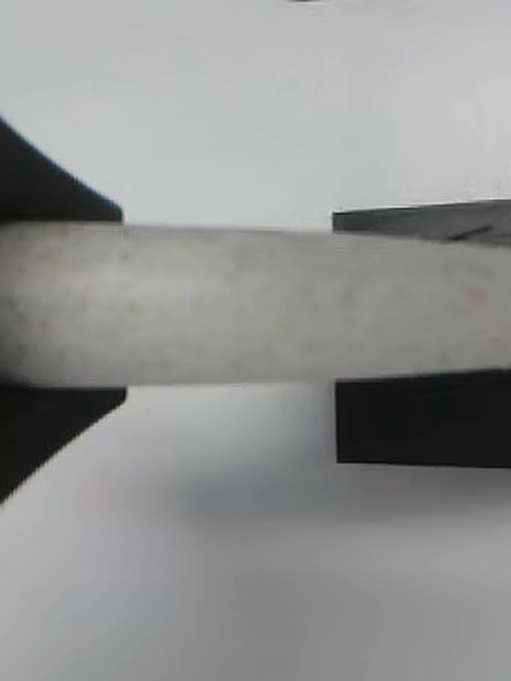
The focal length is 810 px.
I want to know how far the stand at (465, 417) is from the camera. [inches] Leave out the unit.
8.6
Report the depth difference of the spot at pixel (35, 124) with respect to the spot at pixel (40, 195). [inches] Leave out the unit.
8.2
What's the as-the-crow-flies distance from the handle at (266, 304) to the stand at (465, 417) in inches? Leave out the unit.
5.7
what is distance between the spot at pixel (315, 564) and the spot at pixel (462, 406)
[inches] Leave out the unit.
3.1
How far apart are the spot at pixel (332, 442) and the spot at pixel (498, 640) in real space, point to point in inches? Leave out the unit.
2.9
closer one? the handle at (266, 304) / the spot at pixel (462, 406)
handle at (266, 304)
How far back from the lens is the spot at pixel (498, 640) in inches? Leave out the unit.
9.6
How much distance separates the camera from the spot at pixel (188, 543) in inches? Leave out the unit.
10.9
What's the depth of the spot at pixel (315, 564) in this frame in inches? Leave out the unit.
10.3
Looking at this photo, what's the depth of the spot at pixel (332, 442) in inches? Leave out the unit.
10.3
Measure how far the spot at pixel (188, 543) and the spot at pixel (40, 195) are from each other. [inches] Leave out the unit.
8.1
